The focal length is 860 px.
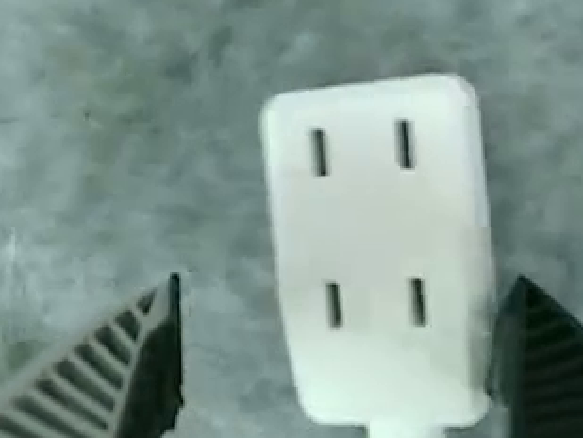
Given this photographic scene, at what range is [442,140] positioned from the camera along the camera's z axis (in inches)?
4.87

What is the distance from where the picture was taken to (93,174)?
144mm

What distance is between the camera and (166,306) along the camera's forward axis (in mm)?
116

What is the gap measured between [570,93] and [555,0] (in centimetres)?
1.4

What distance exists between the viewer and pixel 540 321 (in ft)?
0.380

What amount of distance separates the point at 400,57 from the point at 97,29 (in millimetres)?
50

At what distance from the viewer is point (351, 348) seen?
0.434ft

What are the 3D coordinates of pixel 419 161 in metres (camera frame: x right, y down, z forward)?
(0.019, -0.008, 0.125)

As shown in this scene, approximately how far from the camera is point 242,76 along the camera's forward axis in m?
0.134

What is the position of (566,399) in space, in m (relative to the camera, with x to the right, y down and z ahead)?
(0.031, 0.020, 0.100)

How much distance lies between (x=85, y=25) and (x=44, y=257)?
41 millimetres

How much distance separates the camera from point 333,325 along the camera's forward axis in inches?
5.21

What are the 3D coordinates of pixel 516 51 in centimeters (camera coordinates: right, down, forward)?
(3.3, -2.5, 12.8)

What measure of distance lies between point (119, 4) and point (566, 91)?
7.1 cm

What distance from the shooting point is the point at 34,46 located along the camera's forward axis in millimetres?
142

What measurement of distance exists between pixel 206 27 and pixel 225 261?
0.038 meters

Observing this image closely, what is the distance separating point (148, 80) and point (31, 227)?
34 mm

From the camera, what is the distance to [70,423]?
95 mm
